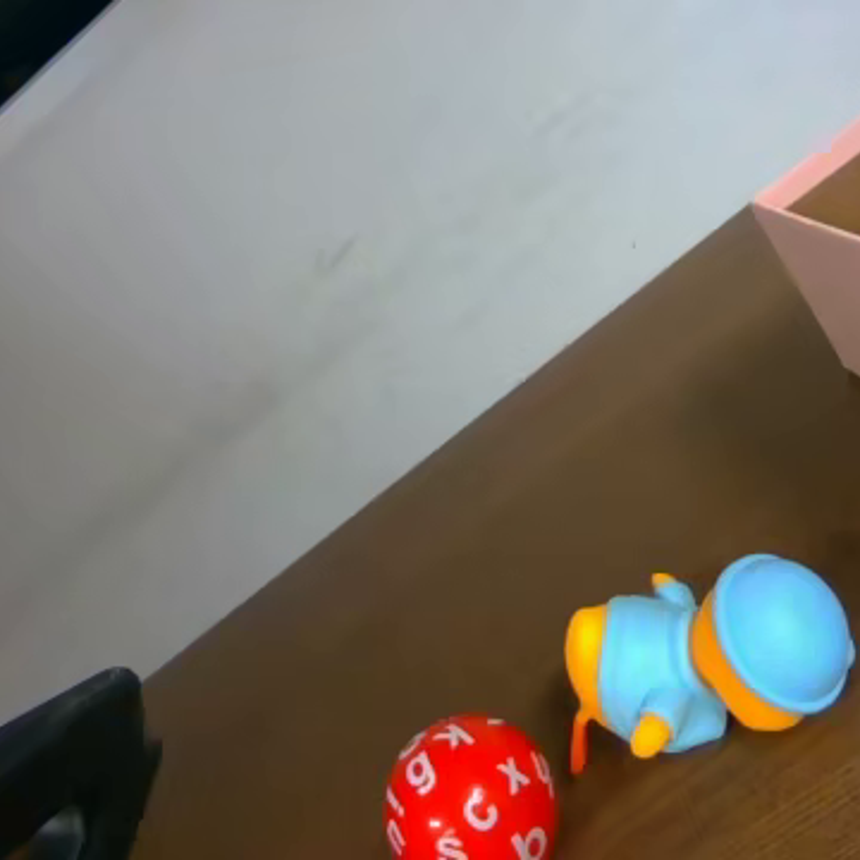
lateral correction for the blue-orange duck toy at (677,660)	right
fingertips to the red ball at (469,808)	left by 1.9 cm, down by 15.7 cm, forward by 10.8 cm
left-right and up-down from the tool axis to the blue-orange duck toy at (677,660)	right by 5.4 cm, down by 12.3 cm
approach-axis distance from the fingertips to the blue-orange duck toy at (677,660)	14.2 cm
